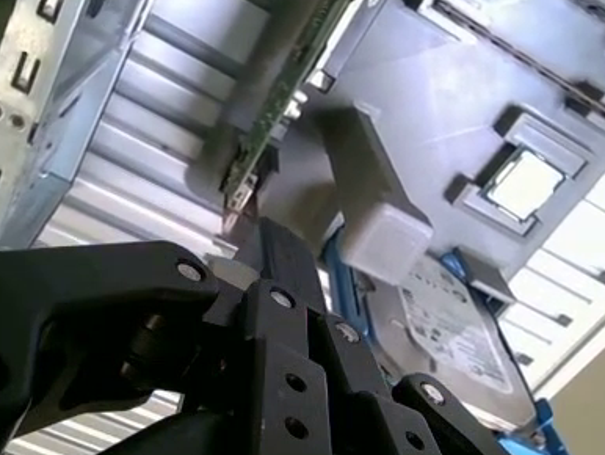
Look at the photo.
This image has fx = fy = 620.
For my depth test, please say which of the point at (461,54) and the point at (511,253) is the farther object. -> the point at (511,253)
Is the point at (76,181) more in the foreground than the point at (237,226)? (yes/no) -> no
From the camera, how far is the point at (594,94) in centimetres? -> about 34.5 centimetres
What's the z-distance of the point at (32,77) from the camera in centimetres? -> about 17.4 centimetres
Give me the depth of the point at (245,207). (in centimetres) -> about 30.2 centimetres
